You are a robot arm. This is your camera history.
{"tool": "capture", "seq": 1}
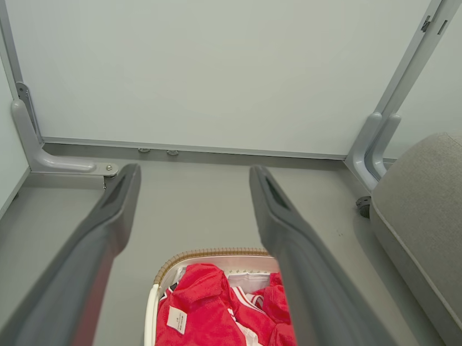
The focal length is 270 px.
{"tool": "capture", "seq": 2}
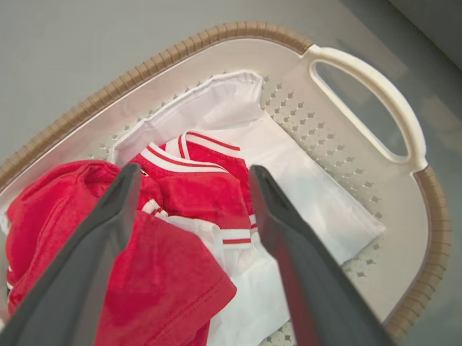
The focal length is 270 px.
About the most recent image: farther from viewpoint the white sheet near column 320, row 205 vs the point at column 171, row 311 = The white sheet near column 320, row 205
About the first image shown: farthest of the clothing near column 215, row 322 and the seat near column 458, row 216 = The seat
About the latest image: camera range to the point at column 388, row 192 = 0.231 m
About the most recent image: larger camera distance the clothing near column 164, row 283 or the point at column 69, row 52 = The point at column 69, row 52
